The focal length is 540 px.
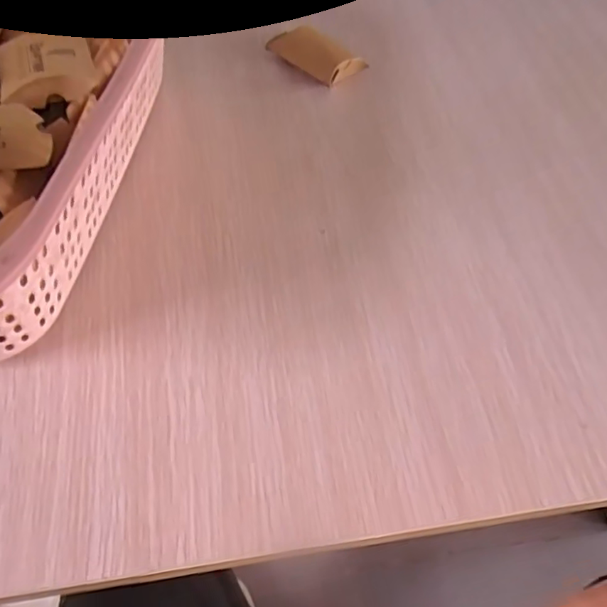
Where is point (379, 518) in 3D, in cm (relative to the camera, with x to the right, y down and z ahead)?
(4.0, 11.1, 28.1)

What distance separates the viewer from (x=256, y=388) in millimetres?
316

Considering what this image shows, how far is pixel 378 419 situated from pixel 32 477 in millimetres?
188

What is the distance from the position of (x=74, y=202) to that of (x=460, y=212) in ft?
0.86

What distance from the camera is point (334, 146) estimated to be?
0.43 metres

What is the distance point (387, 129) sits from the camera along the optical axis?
0.44m

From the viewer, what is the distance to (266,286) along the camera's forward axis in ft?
1.16

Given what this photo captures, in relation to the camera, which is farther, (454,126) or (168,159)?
(454,126)

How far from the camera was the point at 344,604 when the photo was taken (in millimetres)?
876

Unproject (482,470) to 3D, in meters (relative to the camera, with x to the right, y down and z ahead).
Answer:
(0.098, 0.092, 0.299)

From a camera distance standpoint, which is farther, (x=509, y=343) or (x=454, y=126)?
(x=454, y=126)

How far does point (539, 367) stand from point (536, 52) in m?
0.34

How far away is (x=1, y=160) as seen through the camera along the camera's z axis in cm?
28.1

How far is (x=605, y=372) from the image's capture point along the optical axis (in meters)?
0.34

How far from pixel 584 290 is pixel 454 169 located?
13.3cm

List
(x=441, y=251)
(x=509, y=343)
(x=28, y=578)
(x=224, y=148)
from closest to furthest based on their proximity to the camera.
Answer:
1. (x=28, y=578)
2. (x=509, y=343)
3. (x=441, y=251)
4. (x=224, y=148)

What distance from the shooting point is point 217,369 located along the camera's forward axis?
321mm

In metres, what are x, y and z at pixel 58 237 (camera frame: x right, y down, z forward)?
(-0.130, -0.035, 0.288)

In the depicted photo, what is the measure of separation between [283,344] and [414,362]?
3.18 inches

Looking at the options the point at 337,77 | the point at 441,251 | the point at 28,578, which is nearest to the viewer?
the point at 28,578

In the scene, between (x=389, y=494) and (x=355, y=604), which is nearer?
(x=389, y=494)

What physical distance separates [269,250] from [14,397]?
6.99 inches

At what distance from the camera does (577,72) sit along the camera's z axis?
496 mm
